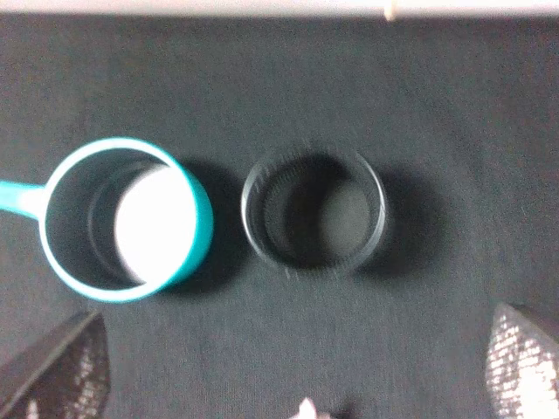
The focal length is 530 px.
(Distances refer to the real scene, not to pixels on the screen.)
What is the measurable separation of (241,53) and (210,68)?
0.028 meters

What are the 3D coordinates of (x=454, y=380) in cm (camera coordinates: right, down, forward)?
(12.8, 12.6, 39.8)

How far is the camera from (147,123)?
0.433 m

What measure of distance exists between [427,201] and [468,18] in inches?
5.73

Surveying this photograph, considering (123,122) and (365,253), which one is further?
(123,122)

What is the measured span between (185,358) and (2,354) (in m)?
0.150

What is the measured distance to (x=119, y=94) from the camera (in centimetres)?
43.7

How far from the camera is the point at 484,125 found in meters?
0.409

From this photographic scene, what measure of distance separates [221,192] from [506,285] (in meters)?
0.228

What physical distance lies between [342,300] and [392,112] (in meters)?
0.152

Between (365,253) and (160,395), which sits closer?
(365,253)

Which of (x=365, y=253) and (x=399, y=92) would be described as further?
(x=399, y=92)

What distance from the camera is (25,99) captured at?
444 mm

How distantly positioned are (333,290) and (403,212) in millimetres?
81

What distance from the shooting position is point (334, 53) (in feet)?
1.389

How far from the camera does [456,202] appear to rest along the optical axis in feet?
1.335

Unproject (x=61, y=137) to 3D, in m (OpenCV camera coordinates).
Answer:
(-0.180, -0.059, 0.439)

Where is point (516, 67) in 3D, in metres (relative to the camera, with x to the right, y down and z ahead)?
(0.179, -0.109, 0.410)

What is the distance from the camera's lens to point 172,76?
434 mm

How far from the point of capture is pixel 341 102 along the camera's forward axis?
1.379ft

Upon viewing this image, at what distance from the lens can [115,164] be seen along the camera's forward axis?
419mm
